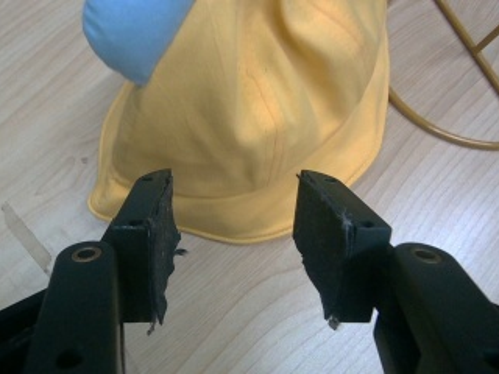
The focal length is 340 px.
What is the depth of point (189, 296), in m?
0.21
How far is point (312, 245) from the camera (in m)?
0.09
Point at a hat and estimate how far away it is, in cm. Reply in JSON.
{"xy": [258, 106], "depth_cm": 15.5}
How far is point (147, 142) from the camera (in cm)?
16.0
